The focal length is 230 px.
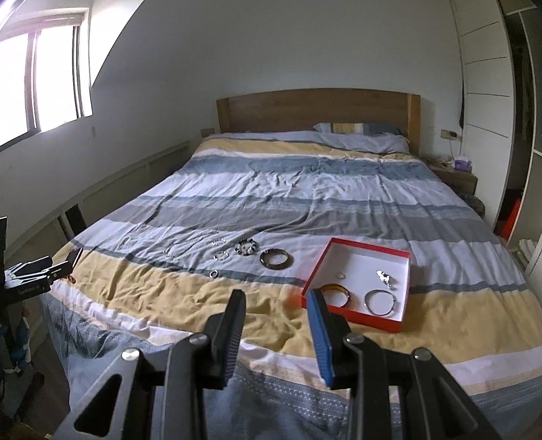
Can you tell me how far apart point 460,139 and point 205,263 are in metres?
2.293

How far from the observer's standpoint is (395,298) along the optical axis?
1.344 ft

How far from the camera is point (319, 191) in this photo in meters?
0.933

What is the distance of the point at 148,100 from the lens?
5.497ft

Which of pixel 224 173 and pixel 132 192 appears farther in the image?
pixel 132 192

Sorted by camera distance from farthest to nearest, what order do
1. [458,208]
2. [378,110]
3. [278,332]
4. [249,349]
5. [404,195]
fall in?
[378,110]
[404,195]
[458,208]
[278,332]
[249,349]

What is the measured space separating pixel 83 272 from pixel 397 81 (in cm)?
236.2

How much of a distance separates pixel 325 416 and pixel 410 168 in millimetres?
1315

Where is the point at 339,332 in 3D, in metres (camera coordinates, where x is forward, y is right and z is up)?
(0.080, 0.027, -0.045)

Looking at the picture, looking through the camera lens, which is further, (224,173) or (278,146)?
(278,146)

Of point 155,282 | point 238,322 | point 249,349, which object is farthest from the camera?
point 155,282

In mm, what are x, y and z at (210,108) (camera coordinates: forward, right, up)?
(2094, -618, 1140)

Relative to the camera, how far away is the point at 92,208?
4.287 feet

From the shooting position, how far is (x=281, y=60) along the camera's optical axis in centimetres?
170.1

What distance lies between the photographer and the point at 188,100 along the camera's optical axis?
210.7 cm

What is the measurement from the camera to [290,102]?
183.1cm

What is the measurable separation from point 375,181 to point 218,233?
74.9 centimetres

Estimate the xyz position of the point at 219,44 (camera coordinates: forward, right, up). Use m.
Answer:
(1.744, -0.517, 1.744)

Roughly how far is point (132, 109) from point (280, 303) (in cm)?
196.3

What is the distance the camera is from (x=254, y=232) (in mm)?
686

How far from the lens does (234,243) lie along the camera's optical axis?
0.646 m

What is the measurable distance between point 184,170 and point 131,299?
111.9 centimetres
